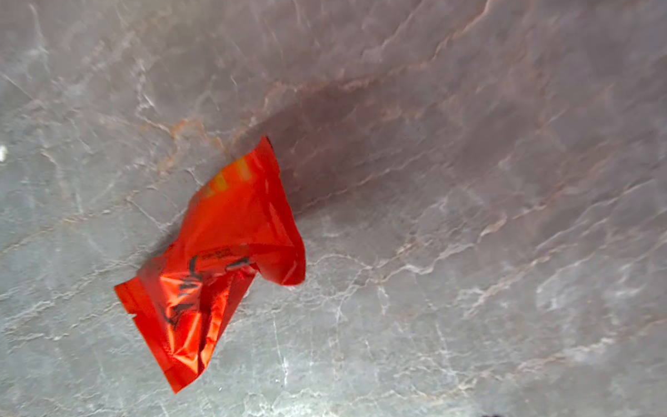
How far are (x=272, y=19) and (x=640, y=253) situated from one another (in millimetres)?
186

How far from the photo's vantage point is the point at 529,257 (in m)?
0.172

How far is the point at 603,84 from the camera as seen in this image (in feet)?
0.571

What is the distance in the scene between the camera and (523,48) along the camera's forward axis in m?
0.175

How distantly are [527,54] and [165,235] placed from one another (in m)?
0.179

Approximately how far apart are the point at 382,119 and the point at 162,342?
0.132m

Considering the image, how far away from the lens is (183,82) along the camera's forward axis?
17.5cm

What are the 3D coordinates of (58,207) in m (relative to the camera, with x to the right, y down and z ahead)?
(-0.137, 0.000, 0.173)

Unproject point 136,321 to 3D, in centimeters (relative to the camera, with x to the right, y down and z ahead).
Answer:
(-8.6, 4.6, 15.1)

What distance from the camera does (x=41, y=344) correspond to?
17.0 centimetres

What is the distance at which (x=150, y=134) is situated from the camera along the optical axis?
174 millimetres

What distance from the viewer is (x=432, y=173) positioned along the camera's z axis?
17.3 cm

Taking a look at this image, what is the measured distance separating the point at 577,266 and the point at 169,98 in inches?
7.73

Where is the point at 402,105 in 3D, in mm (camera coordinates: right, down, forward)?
(30, -42, 174)

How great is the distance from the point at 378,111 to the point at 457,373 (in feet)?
0.377

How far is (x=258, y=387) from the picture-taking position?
170 millimetres

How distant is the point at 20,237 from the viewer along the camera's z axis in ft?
0.565

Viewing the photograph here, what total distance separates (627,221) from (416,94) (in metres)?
0.102
